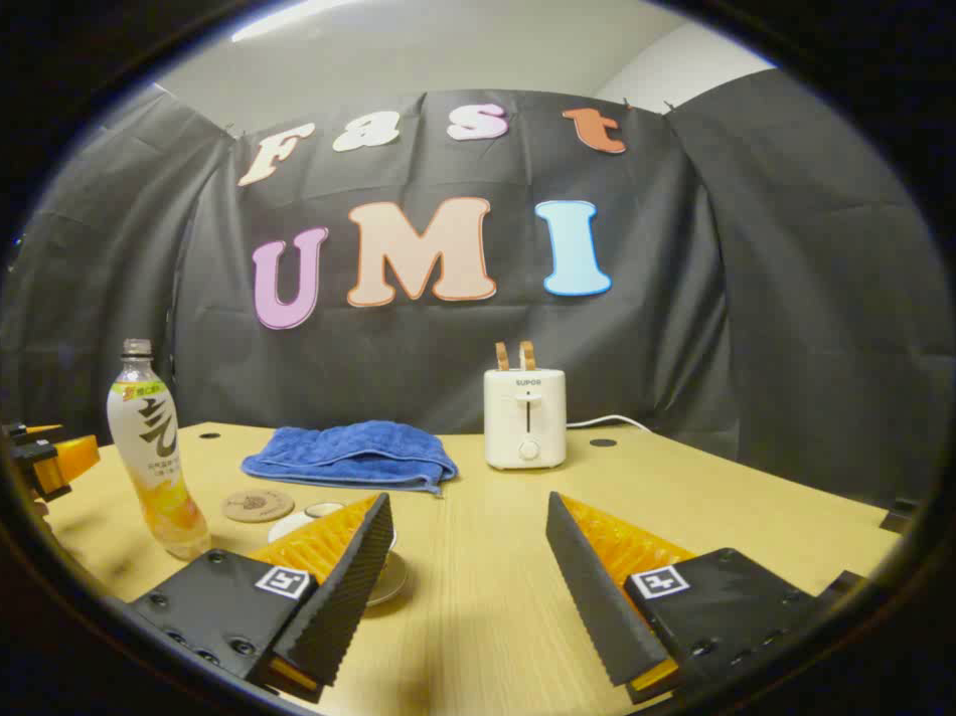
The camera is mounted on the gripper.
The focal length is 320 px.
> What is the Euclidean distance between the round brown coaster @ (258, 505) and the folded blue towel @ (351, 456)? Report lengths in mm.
about 175mm
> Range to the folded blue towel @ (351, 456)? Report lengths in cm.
about 44cm
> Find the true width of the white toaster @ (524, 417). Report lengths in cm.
about 13cm
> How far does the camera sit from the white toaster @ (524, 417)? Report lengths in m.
about 0.47m
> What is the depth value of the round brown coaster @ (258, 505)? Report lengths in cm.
about 29cm
